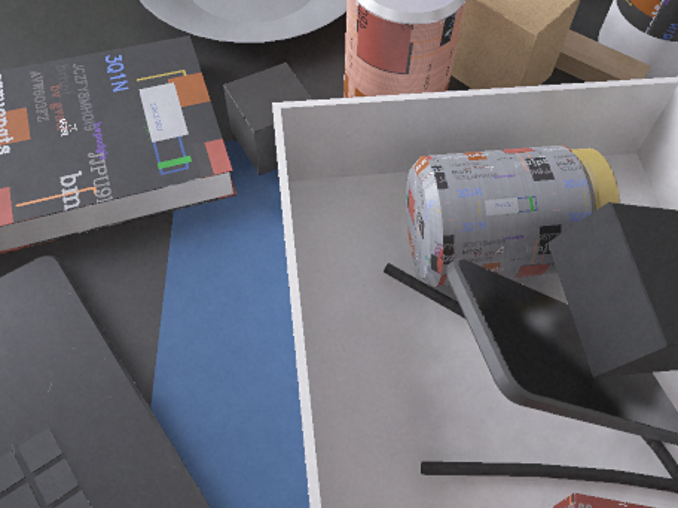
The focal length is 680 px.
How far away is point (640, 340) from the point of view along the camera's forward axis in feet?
0.968

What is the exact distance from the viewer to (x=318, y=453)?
1.205 feet

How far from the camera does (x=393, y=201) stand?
450 millimetres

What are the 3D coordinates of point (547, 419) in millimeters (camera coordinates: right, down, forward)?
(117, 93, 377)

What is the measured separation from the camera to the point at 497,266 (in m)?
0.374

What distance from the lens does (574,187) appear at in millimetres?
365

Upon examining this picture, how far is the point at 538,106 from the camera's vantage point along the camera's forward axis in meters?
0.418

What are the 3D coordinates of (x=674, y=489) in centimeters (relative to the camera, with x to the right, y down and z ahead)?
(17.7, 12.4, 35.3)

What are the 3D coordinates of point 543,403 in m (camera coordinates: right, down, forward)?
(0.083, 0.060, 0.273)

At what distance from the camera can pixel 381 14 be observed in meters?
0.391

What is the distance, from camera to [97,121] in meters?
0.447

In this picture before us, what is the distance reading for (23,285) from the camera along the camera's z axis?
0.404 m
